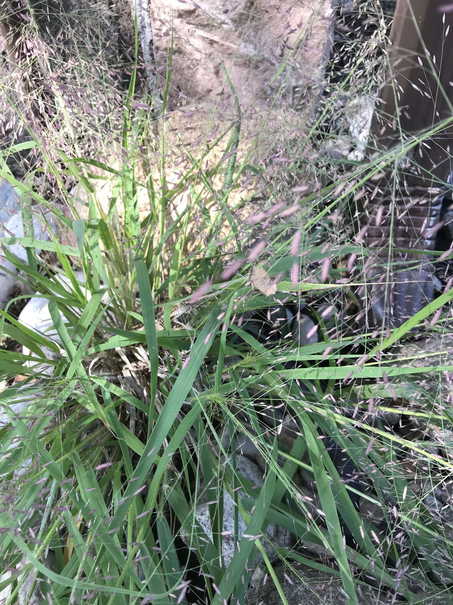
At what distance from the camera does the spot at x=418, y=81 appear? No need to be exact.

74 cm

Need the closer of the spot at x=219, y=8 and the rough rock at x=229, y=517 to the camera.

the rough rock at x=229, y=517

Where along the depth axis is the spot at x=5, y=286, counting from the camera? No need to be exact.

88 cm

distance camera the spot at x=3, y=466
No need to be exact.

53 cm

